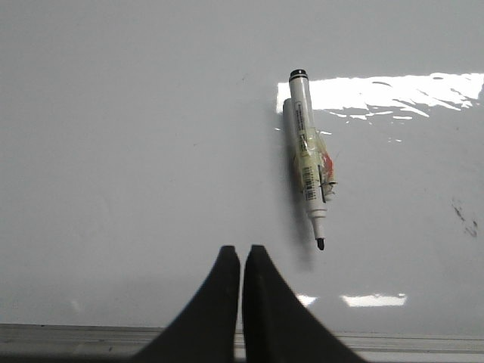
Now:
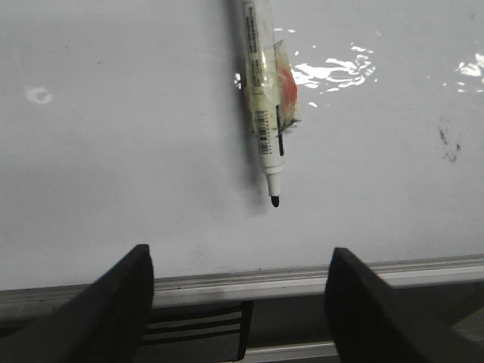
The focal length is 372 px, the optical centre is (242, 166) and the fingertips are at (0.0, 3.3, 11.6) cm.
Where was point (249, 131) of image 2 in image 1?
[298, 194]
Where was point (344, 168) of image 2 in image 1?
[378, 233]
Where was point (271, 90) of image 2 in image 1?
[314, 153]
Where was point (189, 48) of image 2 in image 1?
[255, 138]
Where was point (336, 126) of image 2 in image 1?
[367, 199]
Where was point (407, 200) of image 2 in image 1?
[441, 268]
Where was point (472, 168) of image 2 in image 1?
out of view
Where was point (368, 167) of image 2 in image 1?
[399, 234]
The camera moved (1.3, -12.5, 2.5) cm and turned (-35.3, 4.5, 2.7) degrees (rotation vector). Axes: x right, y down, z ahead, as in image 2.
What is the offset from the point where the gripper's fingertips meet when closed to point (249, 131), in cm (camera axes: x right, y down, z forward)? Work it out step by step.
Same point in image 1: (298, 194)
Lens distortion: small
Without the rotation = (298, 194) rotated by (35.3, -4.5, -2.7) degrees = (269, -59)
Parallax in y = -59 - 131 = -190 px
Pixels from centre = -59 - 166 = -225 px
Depth = (focal length * move down - pixels from centre * move ahead) / parallax = (372 * (-12.5) - (-225) * 2.5) / (-190) = (-4650 - (-562.5)) / (-190) = -4087.5 / (-190) = 21.5 cm
Right of the camera = (x - centre x) * depth / focal length = (249 - 242) * 21.5 / 372 = 0.4 cm
Down from the camera = (y - centre y) * depth / focal length = (131 - 166) * 21.5 / 372 = -2.0 cm
From the fingertips = (right, down, depth) - fingertips = (0.4, -2.0, 21.5) - (0.0, 3.3, 11.6) = (0.4, -5.3, 9.9) cm
Between the fingers? no
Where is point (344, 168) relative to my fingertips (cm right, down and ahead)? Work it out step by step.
Same point in image 1: (378, 233)
Lens distortion: small
Without the rotation = (378, 233) rotated by (35.3, -4.5, -2.7) degrees = (353, -13)
Parallax in y = -13 - 168 = -181 px
Pixels from centre = -13 - 166 = -179 px
Depth = (focal length * move down - pixels from centre * move ahead) / parallax = (372 * (-12.5) - (-179) * 2.5) / (-181) = (-4650 - (-447.5)) / (-181) = -4202.5 / (-181) = 23.2 cm
Right of the camera = (x - centre x) * depth / focal length = (344 - 242) * 23.2 / 372 = 6.4 cm
Down from the camera = (y - centre y) * depth / focal length = (168 - 166) * 23.2 / 372 = 0.1 cm
From the fingertips = (right, down, depth) - fingertips = (6.4, 0.1, 23.2) - (0.0, 3.3, 11.6) = (6.4, -3.2, 11.6) cm
Between the fingers? no
